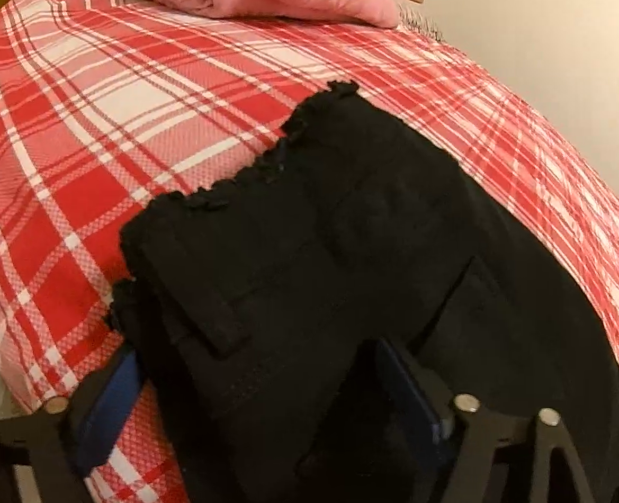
- Report the depth value at the surface at column 359, row 203. Measure in cm. Answer in JSON.
- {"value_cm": 11.7}
- Report the depth value at the surface at column 505, row 224. Measure in cm. Answer in JSON.
- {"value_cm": 13.8}
- Report the depth value at the surface at column 375, row 413. Measure in cm. Answer in JSON.
- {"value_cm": 9.2}
- Report the depth value at the surface at column 243, row 330. Measure in cm. Answer in JSON.
- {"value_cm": 8.7}
- Report the depth value at the surface at column 512, row 319. Measure in cm. Answer in JSON.
- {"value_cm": 12.4}
- Report the depth value at the surface at column 232, row 321. Measure in cm. Answer in JSON.
- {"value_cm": 8.7}
